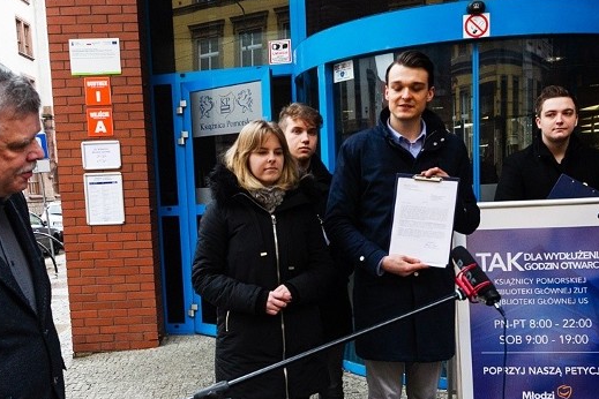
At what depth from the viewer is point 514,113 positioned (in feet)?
14.3

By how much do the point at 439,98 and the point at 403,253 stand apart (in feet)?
7.26

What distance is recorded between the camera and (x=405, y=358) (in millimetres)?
2598

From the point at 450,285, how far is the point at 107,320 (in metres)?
3.88

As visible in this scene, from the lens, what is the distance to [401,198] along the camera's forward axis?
257 cm

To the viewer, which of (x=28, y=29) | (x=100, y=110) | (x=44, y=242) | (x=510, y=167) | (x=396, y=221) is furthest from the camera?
(x=28, y=29)

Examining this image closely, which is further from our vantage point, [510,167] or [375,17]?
[375,17]

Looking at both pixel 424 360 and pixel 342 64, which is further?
pixel 342 64

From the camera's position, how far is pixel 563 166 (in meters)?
3.38

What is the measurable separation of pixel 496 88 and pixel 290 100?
2028 millimetres

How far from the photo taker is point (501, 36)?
425 cm

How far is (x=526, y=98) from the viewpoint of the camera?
4.35m

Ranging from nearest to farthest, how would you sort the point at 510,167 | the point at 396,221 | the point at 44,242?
the point at 396,221
the point at 510,167
the point at 44,242

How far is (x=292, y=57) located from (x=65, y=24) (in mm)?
2087

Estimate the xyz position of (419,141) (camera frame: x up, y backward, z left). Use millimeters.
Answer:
(264, -2766, -552)

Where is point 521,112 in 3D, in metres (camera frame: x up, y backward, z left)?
(0.62, -4.35, -1.59)

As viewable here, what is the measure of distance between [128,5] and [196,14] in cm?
67

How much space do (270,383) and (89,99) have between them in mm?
3978

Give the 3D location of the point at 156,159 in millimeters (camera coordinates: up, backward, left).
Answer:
(389, -5948, 1427)

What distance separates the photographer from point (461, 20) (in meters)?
4.25

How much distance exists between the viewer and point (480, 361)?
2922 millimetres

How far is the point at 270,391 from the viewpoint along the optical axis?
7.80ft
